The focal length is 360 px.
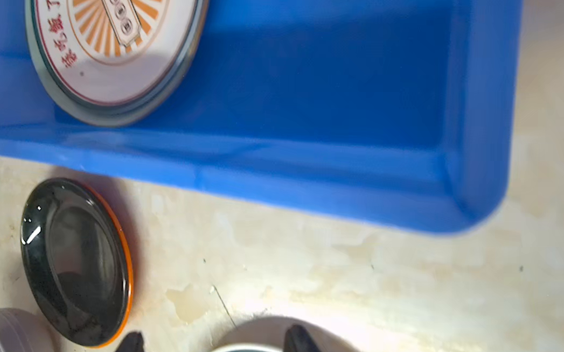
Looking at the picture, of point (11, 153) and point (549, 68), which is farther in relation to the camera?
point (11, 153)

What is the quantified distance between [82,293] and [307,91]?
11.28 inches

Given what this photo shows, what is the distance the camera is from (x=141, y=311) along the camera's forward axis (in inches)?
12.74

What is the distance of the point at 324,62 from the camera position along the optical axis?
225 millimetres

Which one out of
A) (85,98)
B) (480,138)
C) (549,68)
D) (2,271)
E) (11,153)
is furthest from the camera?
(2,271)

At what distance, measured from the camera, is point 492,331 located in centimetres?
22.0

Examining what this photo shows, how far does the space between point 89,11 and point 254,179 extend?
0.227 meters

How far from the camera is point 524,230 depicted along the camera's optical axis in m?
0.207

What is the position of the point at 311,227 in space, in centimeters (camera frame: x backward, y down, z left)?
(-24.8, 3.0, -1.6)

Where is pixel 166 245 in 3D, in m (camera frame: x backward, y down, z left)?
(-0.300, 0.055, 0.100)

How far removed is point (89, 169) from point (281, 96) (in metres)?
0.126

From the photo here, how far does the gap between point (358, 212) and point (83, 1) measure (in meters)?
0.276

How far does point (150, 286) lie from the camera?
0.315 meters

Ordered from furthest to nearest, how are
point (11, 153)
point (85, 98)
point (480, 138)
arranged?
1. point (85, 98)
2. point (11, 153)
3. point (480, 138)

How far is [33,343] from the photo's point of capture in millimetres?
346

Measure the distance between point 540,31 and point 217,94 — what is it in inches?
7.05

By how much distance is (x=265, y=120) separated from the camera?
245 millimetres

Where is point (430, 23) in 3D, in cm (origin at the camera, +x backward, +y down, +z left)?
(-20.2, -7.6, -7.6)

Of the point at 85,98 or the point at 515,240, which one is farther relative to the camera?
the point at 85,98

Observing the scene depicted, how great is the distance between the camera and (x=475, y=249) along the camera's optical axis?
0.216 metres

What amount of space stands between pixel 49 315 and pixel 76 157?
0.810 ft

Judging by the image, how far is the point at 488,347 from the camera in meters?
0.222

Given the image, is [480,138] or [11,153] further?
[11,153]
